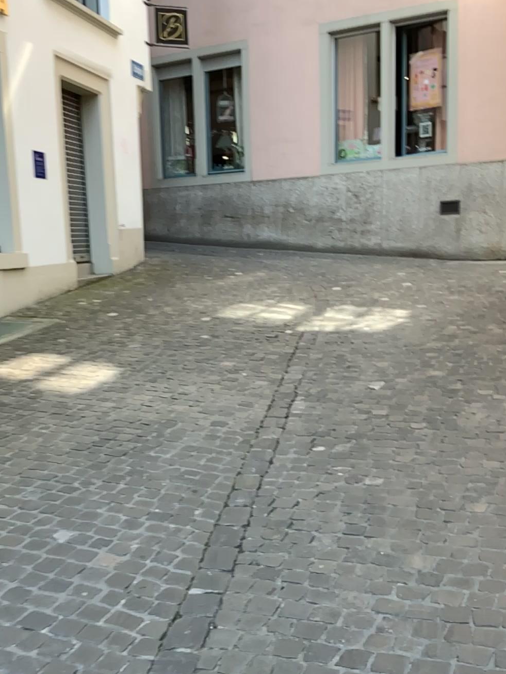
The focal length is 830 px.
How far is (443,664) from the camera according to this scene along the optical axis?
7.42 ft

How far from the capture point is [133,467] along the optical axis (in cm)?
393

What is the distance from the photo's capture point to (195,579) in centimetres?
288

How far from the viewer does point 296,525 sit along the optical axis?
3259 millimetres

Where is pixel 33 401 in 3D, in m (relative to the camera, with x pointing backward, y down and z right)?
(-4.95, 0.39, -1.32)

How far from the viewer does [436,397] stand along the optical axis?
15.7 ft

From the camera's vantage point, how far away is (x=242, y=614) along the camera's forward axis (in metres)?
2.63

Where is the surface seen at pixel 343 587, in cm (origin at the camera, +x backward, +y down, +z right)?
(-274, 84, 30)

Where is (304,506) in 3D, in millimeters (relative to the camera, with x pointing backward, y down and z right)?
(-3440, 709, 215)

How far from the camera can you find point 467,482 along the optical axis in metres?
3.52

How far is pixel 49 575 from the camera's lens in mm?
2886

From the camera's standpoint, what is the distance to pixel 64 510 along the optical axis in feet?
11.3
